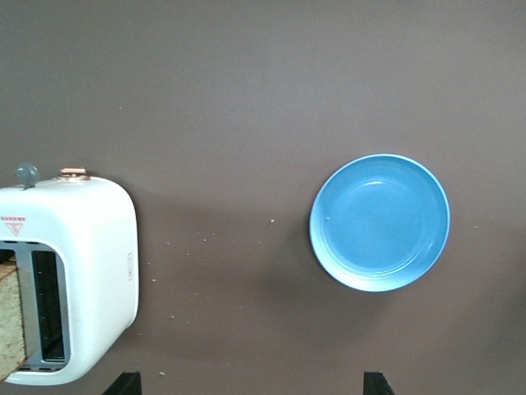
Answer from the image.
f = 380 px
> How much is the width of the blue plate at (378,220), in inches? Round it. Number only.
8
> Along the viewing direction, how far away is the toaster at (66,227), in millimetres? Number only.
380
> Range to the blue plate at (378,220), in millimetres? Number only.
546
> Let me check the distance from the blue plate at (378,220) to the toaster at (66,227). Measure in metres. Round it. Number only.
0.40
